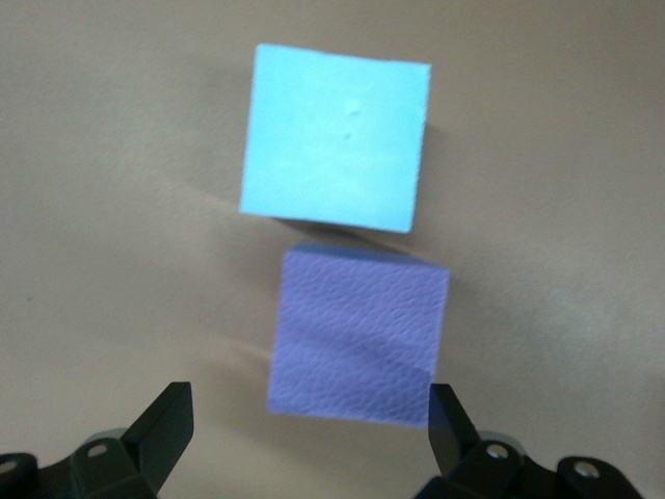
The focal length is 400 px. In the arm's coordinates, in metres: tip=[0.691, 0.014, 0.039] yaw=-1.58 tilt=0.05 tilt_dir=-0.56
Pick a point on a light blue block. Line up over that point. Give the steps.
Light blue block: at (336, 132)
Where the gripper would land: (310, 406)
Offset right in the picture ≈ 0.012 m
Offset up in the picture ≈ 0.105 m
Picture right, in the arm's axes = (cos(yaw), sin(yaw)) = (cos(-1.58), sin(-1.58)) = (-0.009, -1.000)
Picture up, in the arm's axes = (-sin(yaw), cos(yaw)) = (1.000, -0.009)
Move = offset right × picture right + offset up × picture up = 0.012 × (-0.009, -1.000) + 0.105 × (1.000, -0.009) = (0.105, -0.013) m
Goal = tip + move = (0.691, 0.014) + (0.105, -0.013) = (0.796, 0.001) m
Distance to move = √(0.105² + (-0.013)²) = 0.106 m
Lined up already (within 0.02 m)? 0.106 ≥ 0.02, so no
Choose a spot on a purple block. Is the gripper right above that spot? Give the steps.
Purple block: at (361, 312)
Where the gripper would land: (310, 406)
Offset right in the picture ≈ 0.021 m
Offset up in the picture ≈ 0.041 m
Picture right, in the arm's axes = (cos(yaw), sin(yaw)) = (cos(-1.58), sin(-1.58)) = (-0.009, -1.000)
Picture up, in the arm's axes = (-sin(yaw), cos(yaw)) = (1.000, -0.009)
Move = offset right × picture right + offset up × picture up = 0.021 × (-0.009, -1.000) + 0.041 × (1.000, -0.009) = (0.041, -0.021) m
Goal = tip + move = (0.691, 0.014) + (0.041, -0.021) = (0.732, -0.007) m
Distance to move = √(0.041² + (-0.021)²) = 0.046 m
Lined up (within 0.02 m)? 0.046 ≥ 0.02, so no
